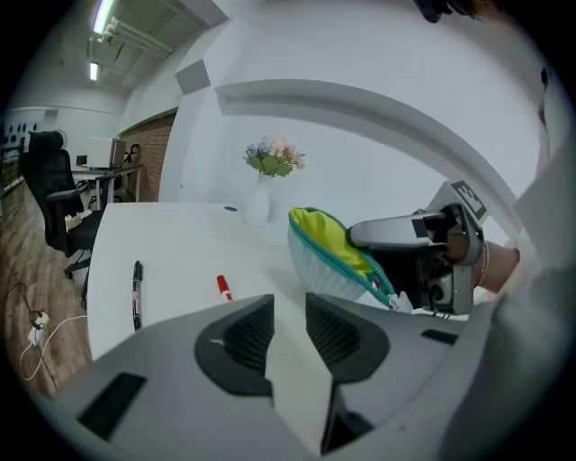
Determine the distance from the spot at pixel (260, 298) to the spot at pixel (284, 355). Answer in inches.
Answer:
4.4
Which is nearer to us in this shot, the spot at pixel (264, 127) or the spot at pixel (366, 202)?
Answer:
spot at pixel (366, 202)
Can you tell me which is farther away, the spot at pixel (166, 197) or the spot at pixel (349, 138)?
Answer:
spot at pixel (166, 197)
